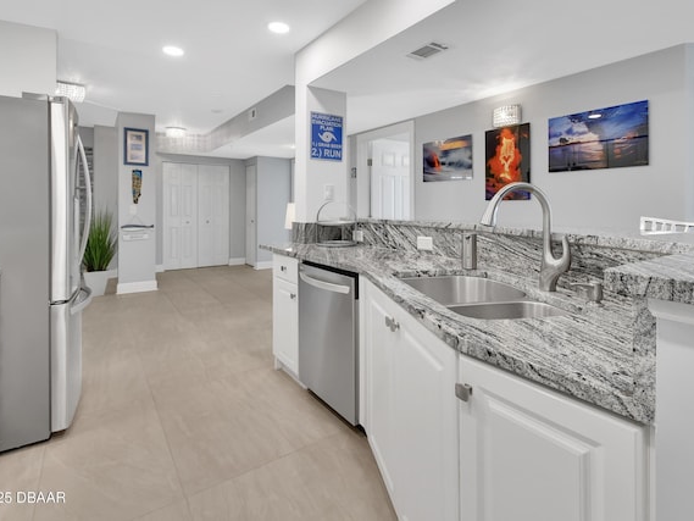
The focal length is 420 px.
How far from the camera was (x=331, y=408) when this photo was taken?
2.36 metres

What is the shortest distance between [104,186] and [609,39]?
680 cm

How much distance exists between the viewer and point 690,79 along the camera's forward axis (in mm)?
2887

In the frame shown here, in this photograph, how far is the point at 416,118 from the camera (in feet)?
17.3

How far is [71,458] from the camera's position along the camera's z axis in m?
1.92

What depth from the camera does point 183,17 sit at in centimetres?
294

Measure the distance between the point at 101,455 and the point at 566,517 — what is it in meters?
1.98

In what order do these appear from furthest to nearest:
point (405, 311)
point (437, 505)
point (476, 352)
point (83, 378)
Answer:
point (83, 378), point (405, 311), point (437, 505), point (476, 352)

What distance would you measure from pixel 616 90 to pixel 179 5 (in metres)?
3.29

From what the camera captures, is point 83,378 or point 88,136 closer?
point 83,378

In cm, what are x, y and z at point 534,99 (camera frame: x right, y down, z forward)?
(177, -152, 390)

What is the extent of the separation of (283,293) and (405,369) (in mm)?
1590

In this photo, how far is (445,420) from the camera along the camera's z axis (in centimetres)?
101

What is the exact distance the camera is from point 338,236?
3413mm

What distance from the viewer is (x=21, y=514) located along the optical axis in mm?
1572

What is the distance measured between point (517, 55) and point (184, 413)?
3.24 meters

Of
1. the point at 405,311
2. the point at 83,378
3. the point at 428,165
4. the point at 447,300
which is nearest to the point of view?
the point at 405,311

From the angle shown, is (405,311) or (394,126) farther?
(394,126)

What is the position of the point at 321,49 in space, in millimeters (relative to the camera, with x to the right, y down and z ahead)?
(-190, -1586, 3159)

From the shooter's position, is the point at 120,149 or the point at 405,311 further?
the point at 120,149

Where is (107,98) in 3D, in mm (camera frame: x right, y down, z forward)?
(-2840, -1929, 5063)

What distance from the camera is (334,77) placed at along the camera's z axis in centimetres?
318

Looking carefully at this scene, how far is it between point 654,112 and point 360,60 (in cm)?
221
